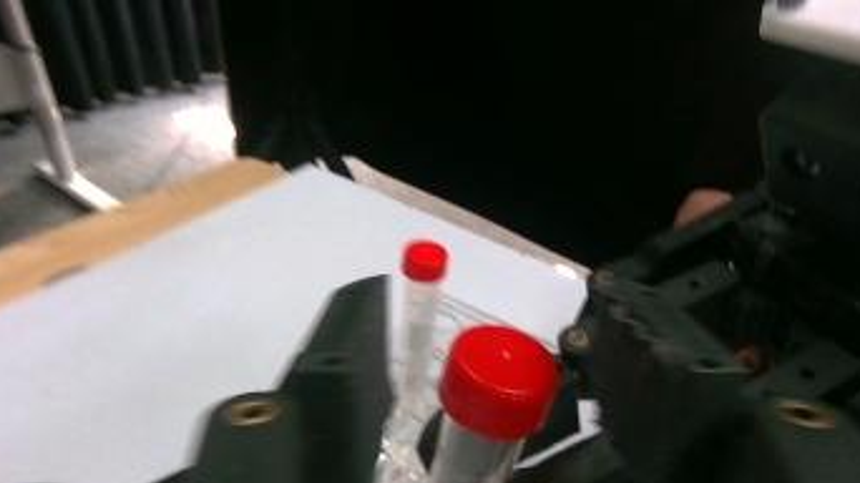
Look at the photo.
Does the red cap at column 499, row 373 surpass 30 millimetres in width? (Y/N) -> N
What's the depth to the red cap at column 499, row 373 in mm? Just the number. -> 97
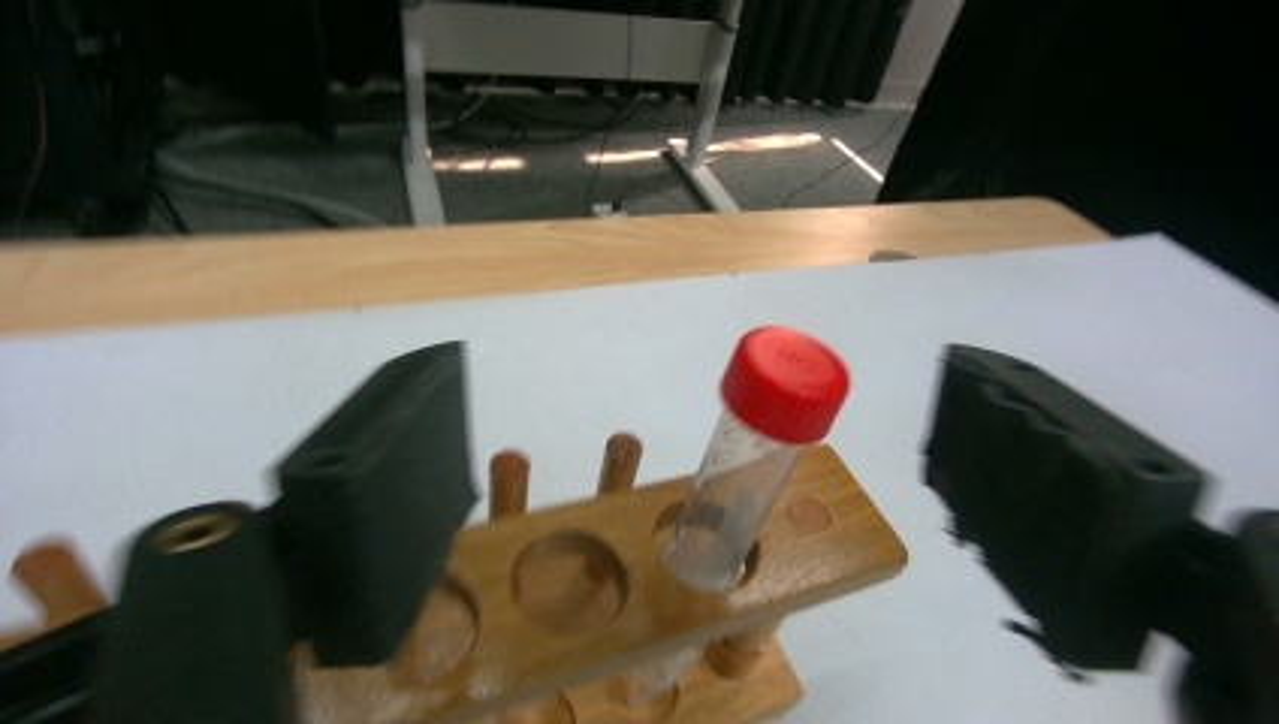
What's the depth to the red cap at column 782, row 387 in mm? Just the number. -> 108
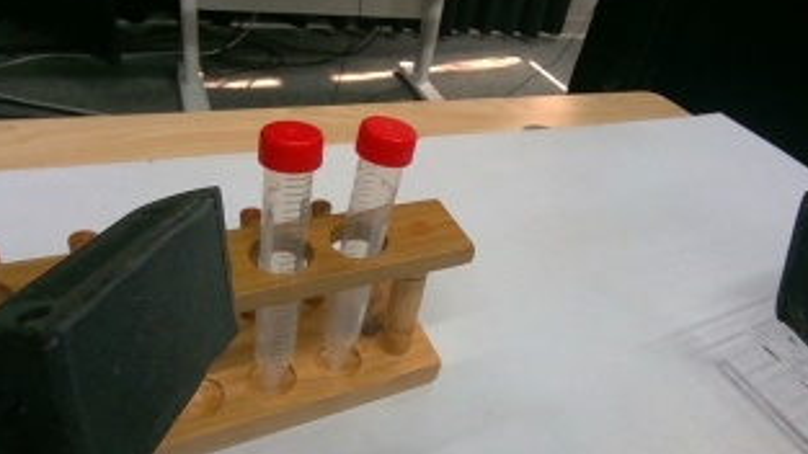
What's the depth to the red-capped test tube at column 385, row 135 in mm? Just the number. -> 195
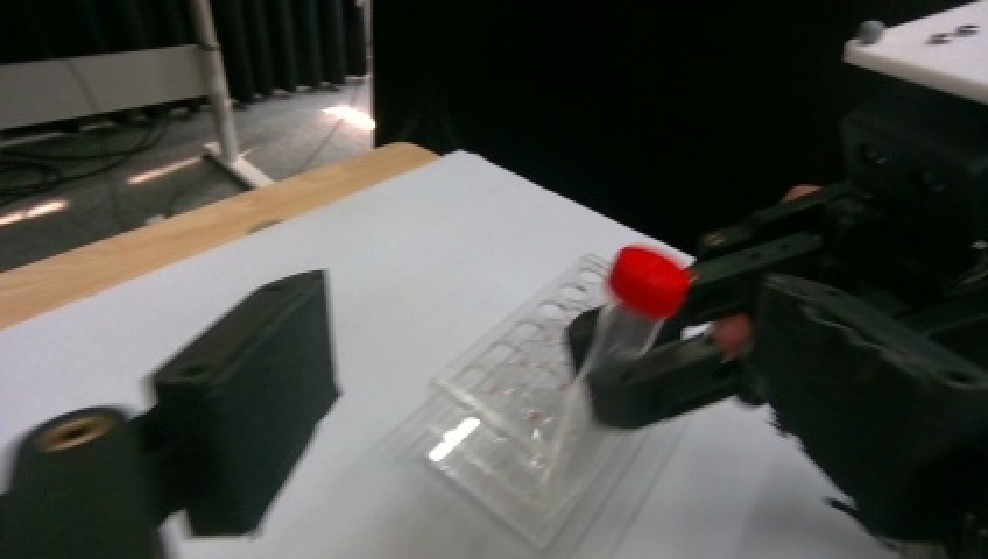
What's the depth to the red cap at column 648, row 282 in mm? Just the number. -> 132
